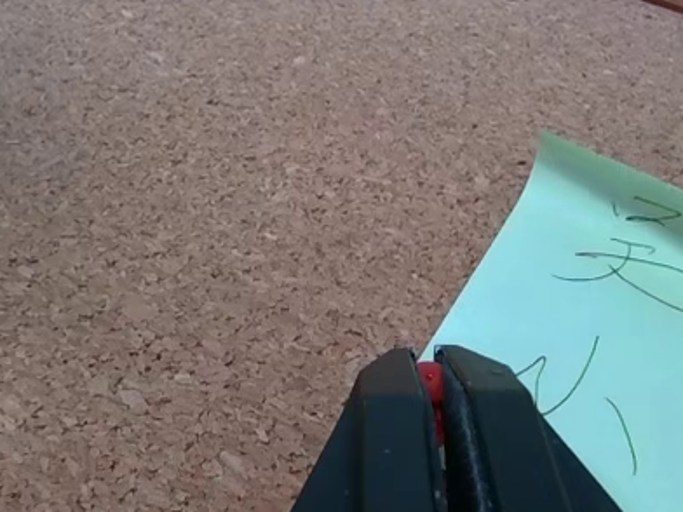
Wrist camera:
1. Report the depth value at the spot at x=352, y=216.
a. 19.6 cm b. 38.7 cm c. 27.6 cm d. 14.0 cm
d
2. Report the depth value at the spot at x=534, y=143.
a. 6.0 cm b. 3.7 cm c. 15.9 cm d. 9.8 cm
c
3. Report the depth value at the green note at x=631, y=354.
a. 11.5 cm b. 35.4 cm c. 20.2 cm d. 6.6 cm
a
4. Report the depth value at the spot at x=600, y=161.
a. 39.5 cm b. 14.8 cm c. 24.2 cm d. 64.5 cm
b
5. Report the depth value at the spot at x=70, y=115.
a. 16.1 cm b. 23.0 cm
a
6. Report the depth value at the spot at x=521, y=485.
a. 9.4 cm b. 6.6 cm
b
